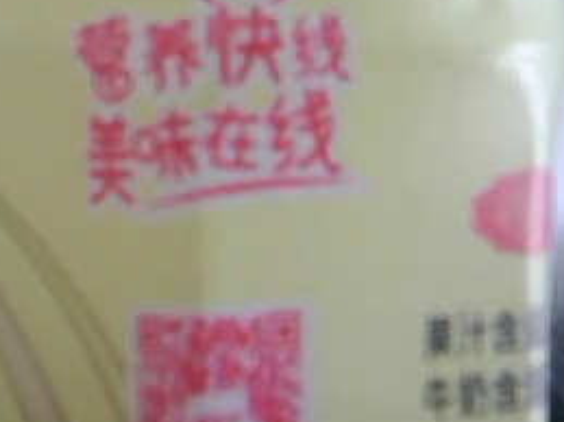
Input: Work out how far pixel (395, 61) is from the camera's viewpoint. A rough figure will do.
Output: It's roughly 9 centimetres from the lens.
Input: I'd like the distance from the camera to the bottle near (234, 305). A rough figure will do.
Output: Roughly 8 centimetres.
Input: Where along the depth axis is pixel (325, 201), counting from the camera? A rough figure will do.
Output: It's 8 centimetres away.
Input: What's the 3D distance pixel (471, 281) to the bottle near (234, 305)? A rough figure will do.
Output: About 2 centimetres, straight-line.
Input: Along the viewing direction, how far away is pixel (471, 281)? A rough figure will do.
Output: Its depth is about 9 centimetres.
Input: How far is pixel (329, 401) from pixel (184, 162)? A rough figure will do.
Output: Somewhere around 2 centimetres.
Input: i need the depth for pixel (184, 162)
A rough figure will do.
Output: The depth is 8 centimetres.
